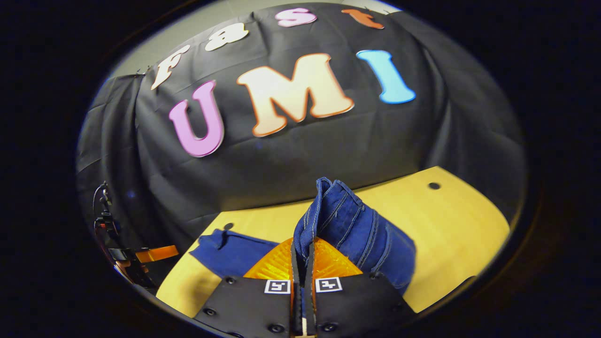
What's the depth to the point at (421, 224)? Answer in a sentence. Its depth is about 28.9 centimetres.
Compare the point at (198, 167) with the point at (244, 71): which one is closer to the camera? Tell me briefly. Looks like the point at (244, 71).
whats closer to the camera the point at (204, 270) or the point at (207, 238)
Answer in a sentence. The point at (204, 270) is closer to the camera.
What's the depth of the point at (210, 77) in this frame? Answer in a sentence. It's roughly 44.4 centimetres from the lens.
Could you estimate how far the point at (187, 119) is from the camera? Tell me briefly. Maybe 51.1 centimetres.
